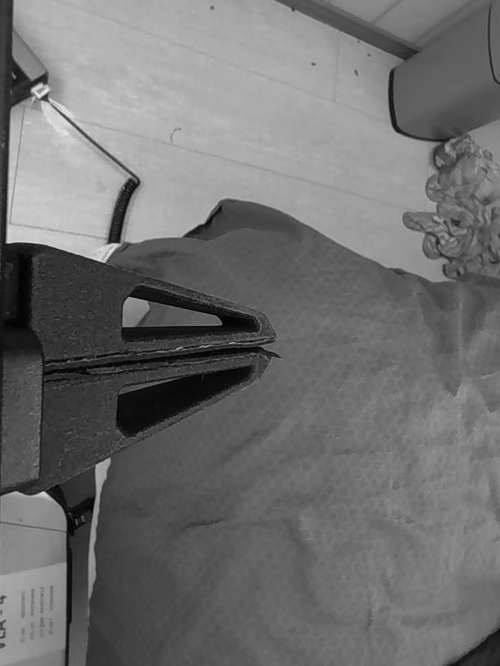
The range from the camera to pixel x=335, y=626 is 12 inches.
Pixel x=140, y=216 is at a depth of 36 inches.
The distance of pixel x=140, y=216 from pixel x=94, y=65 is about 12 inches.
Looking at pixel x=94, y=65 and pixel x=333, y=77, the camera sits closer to pixel x=94, y=65.
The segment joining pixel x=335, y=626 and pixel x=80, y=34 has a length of 40 inches.
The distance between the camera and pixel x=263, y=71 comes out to 40 inches.
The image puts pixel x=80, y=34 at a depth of 33 inches.
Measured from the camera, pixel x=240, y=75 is 39 inches away.
